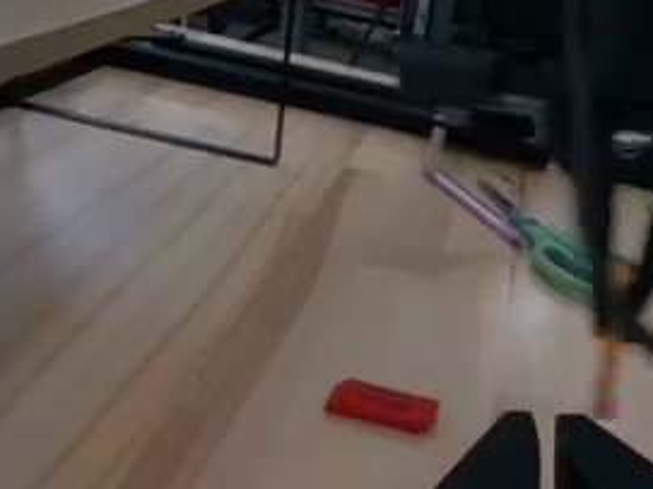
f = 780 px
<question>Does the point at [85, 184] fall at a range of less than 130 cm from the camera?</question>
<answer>yes</answer>
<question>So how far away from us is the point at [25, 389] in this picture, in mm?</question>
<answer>approx. 362 mm</answer>
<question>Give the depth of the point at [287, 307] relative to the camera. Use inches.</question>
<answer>approx. 17.6 in</answer>
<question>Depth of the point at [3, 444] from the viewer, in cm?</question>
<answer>approx. 33.0 cm</answer>
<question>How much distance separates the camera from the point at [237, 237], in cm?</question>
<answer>approx. 51.5 cm</answer>
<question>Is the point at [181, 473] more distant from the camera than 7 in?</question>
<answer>yes</answer>
